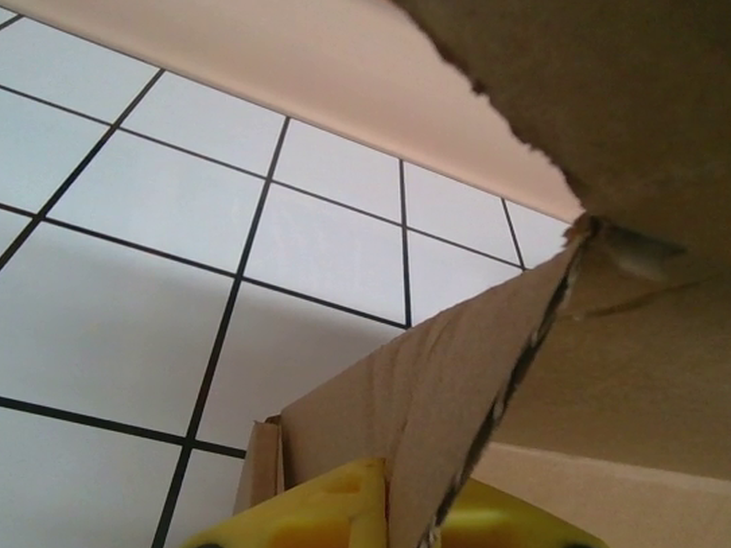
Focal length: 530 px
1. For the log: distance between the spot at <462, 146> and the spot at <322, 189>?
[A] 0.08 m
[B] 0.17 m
B
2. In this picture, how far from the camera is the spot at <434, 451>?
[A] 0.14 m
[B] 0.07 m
B
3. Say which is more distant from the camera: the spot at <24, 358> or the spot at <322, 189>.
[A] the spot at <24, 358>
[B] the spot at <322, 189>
B
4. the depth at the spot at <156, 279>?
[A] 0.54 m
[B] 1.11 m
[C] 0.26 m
C
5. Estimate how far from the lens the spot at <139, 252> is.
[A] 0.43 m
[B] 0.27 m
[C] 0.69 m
B
